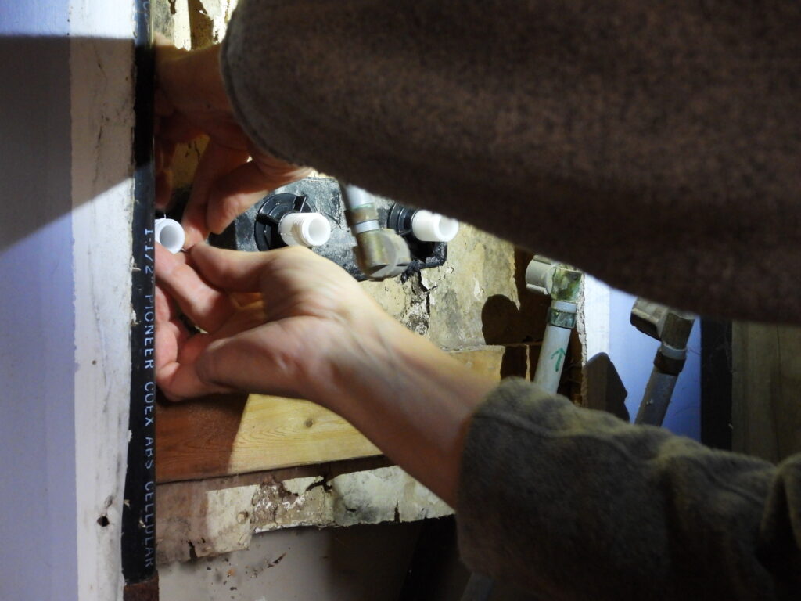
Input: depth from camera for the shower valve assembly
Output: Close to 87.1 cm.
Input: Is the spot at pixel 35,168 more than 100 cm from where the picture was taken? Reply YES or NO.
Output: NO.
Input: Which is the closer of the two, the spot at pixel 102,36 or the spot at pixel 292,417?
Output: The spot at pixel 102,36 is closer.
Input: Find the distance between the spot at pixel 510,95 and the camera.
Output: Maybe 44.5 cm.
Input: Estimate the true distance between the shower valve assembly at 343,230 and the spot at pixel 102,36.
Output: About 29.7 cm, straight-line.
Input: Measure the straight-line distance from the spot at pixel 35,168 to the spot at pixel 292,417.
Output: Roughly 31.7 cm.
